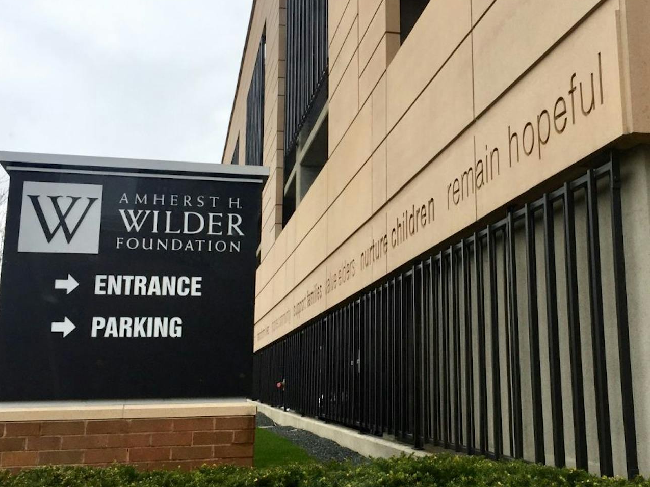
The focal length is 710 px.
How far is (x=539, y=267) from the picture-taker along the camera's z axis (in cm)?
643

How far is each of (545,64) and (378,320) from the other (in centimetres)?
533

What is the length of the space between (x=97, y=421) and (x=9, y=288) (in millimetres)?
1241

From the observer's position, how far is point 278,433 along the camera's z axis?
13353 mm

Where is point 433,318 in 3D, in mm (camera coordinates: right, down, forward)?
(1244, 856, 8183)

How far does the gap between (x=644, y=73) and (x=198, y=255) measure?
360 cm

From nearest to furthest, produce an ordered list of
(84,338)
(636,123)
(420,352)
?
(636,123) → (84,338) → (420,352)

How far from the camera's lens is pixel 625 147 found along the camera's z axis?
5.03m

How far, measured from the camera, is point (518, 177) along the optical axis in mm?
6235

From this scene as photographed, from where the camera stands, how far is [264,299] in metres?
25.0

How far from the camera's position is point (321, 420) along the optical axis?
45.2ft

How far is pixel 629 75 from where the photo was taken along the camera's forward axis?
483 cm

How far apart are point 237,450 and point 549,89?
384cm

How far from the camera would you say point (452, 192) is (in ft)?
25.5

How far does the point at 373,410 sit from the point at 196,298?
5166 millimetres

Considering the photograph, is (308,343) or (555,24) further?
(308,343)

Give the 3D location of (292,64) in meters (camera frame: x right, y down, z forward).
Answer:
(-0.92, -5.04, 20.07)

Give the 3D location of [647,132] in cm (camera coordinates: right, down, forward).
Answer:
(212, -73, 474)

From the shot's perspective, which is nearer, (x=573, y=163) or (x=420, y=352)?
(x=573, y=163)

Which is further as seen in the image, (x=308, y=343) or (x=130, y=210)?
(x=308, y=343)

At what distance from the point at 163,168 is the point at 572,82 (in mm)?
3337

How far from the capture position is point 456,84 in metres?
7.80

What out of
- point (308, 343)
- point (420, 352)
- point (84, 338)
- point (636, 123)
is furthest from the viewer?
point (308, 343)
